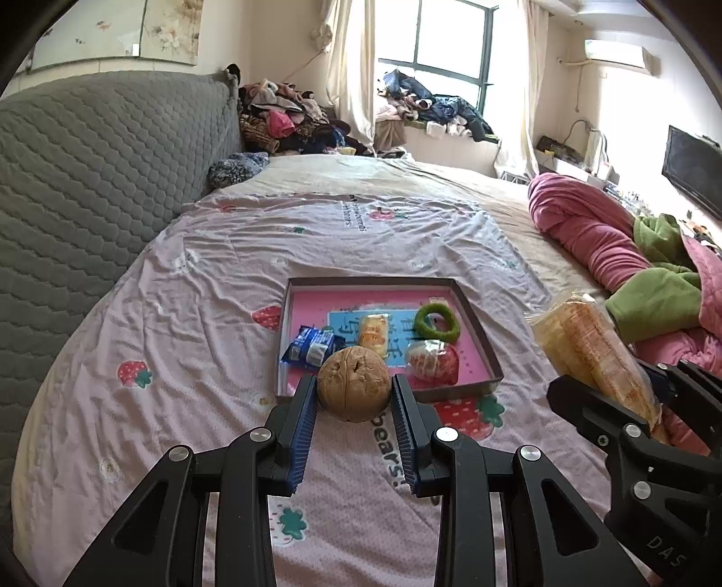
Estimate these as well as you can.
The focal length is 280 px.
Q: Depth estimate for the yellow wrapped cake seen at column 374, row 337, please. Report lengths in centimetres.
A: 38.4 centimetres
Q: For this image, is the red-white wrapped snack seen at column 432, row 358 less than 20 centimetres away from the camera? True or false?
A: false
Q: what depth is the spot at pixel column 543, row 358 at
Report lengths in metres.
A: 0.401 metres
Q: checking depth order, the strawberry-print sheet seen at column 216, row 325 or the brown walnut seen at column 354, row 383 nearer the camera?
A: the brown walnut
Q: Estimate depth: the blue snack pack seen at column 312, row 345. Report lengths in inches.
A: 14.5 inches
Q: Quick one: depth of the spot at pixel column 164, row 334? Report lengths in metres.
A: 0.379 metres
